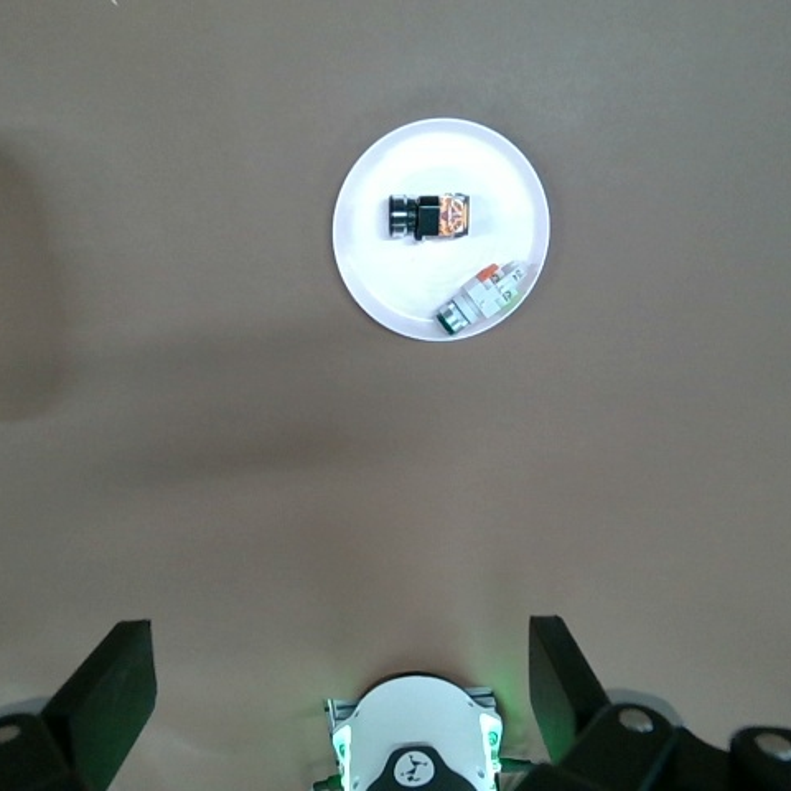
if the hand moves 80 cm straight ahead, does it still fall short of the plate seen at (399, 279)
Answer: no
Do you need to move left to be aligned with the plate?
Answer: no
From the camera's perspective on the wrist, up or down to point at the plate?
Answer: up
